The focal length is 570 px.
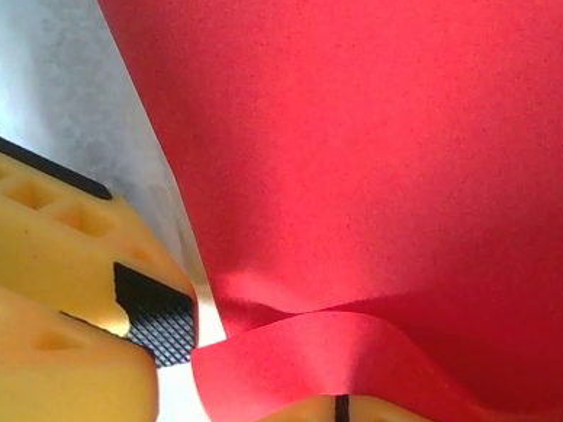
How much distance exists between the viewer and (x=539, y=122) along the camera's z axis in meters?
0.056

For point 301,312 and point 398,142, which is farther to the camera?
point 301,312

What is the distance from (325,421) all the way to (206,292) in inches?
1.97

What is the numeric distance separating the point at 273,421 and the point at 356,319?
1.9 centimetres

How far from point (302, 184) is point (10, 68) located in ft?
0.448

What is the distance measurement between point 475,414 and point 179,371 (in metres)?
0.092

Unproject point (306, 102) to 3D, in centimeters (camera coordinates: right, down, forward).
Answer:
(0.4, -1.6, 8.2)

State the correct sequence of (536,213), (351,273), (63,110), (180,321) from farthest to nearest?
(63,110), (180,321), (351,273), (536,213)

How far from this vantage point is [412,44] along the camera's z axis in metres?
0.066

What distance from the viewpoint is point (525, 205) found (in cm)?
5.9

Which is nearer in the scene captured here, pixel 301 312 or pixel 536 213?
pixel 536 213

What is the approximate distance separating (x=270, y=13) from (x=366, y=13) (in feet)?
0.061

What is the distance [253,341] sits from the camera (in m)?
0.108

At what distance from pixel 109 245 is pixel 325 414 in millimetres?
52

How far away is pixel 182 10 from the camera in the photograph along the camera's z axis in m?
0.100

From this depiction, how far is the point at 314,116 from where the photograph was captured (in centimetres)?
8.2

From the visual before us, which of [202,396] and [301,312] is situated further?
[202,396]

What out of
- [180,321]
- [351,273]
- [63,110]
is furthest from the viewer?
[63,110]

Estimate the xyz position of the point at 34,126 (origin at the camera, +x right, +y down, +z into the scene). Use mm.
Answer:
(-76, -26, 184)

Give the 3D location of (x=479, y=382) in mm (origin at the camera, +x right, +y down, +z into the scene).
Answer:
(25, 22, 70)

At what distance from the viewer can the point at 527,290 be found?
0.201 feet

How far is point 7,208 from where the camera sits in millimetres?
109

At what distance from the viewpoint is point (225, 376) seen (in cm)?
11.8
